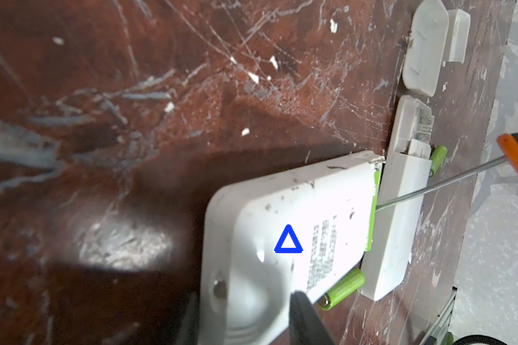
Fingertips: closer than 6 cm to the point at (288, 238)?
yes
